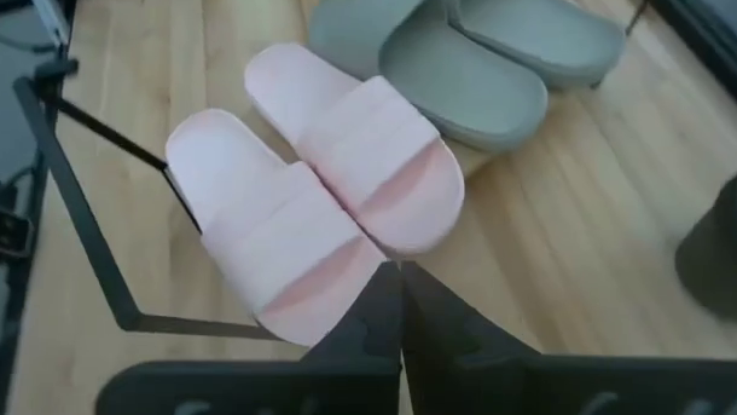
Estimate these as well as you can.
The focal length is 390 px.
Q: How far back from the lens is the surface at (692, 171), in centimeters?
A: 36.0 cm
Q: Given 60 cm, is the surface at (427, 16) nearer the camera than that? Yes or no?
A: yes
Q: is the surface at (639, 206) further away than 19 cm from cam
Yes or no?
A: yes
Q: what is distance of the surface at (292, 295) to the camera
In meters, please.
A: 0.263 m
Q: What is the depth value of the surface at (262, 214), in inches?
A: 10.6 in
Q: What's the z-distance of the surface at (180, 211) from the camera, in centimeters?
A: 40.3 cm
